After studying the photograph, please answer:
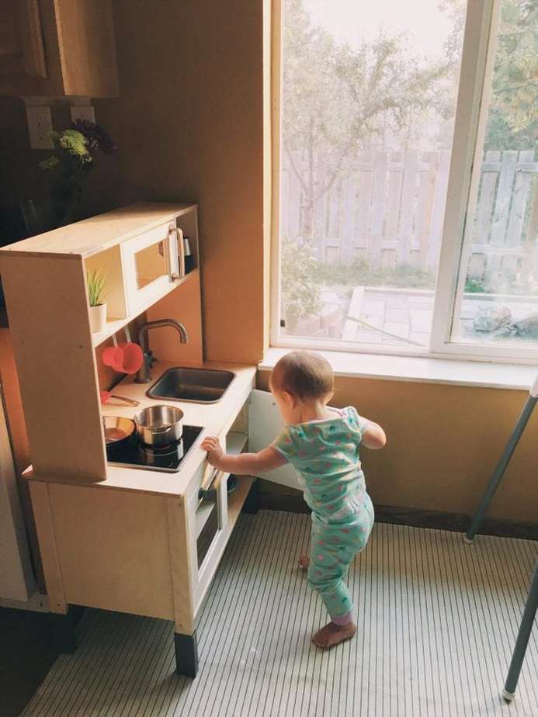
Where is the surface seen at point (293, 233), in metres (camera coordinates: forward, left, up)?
(2.30, -0.09, 0.48)

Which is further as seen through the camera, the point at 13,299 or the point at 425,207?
the point at 425,207

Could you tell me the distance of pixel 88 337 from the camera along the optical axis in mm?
1418

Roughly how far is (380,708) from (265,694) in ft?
1.08

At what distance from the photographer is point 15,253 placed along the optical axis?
1.36 meters

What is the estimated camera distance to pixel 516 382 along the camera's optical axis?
2.14 meters

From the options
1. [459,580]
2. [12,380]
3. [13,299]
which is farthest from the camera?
[459,580]

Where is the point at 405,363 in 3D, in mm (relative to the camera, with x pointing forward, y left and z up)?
(2307, -532, -20)

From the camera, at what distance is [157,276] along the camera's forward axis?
1.89 metres

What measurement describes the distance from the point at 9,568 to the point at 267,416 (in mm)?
997

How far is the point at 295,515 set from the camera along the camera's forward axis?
249 centimetres

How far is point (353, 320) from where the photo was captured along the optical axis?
2383 millimetres

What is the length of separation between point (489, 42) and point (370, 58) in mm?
383

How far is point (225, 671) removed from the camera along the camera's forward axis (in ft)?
5.87

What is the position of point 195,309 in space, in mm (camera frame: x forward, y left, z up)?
(2215, 276, 184)

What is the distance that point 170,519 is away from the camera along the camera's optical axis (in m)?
1.58

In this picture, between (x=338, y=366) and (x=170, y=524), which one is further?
(x=338, y=366)

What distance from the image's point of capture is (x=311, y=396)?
1712 mm

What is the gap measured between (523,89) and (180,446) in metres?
1.61

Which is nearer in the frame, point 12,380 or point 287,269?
point 12,380

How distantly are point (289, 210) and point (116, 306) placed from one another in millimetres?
941

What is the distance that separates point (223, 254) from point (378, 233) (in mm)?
591

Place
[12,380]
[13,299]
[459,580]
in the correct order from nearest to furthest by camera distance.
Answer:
[13,299]
[12,380]
[459,580]
